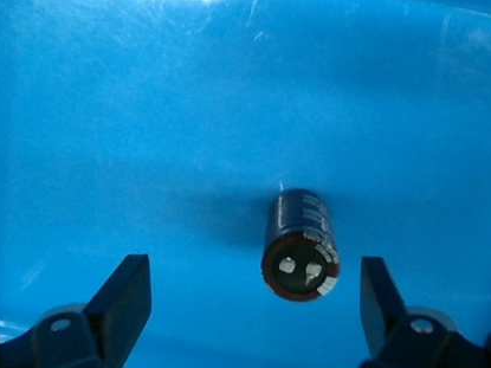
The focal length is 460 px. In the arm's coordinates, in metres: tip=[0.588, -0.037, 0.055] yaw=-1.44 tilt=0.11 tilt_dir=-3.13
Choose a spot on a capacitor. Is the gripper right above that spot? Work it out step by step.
Capacitor: pixel (301, 259)
Going straight down, the gripper lands at: (263, 223)
Gap right in the image ≈ 0.017 m
Gap up in the image ≈ 0.007 m (measured parallel to the ground, though from here the point appears below the landing spot)
Image right, in the arm's axes = (cos(yaw), sin(yaw)) = (cos(-1.44), sin(-1.44)) = (0.130, -0.991)
Image up, in the arm's axes = (-sin(yaw), cos(yaw)) = (0.991, 0.130)
Move = gap right × image right + gap up × image up = 0.017 × (0.130, -0.991) + 0.007 × (0.991, 0.130) = (0.009, -0.016) m
Goal = tip + move = (0.588, -0.037) + (0.009, -0.016) = (0.597, -0.053) m
Distance to move = √(0.009² + (-0.016)²) = 0.018 m
Lined up (within 0.02 m)? 0.018 < 0.02, so yes
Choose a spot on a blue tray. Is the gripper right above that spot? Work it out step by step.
Blue tray: pixel (143, 52)
Going straight down, the gripper lands at: (263, 223)
Gap right in the image ≈ -0.051 m
Gap up in the image ≈ 0.082 m
Image right, in the arm's axes = (cos(yaw), sin(yaw)) = (cos(-1.44), sin(-1.44)) = (0.130, -0.991)
Image up, in the arm's axes = (-sin(yaw), cos(yaw)) = (0.991, 0.130)
Move = gap right × image right + gap up × image up = -0.051 × (0.130, -0.991) + 0.082 × (0.991, 0.130) = (0.075, 0.061) m
Goal = tip + move = (0.588, -0.037) + (0.075, 0.061) = (0.663, 0.024) m
Distance to move = √(0.075² + 0.061²) = 0.097 m
Lined up (within 0.02 m)? 0.097 ≥ 0.02, so no
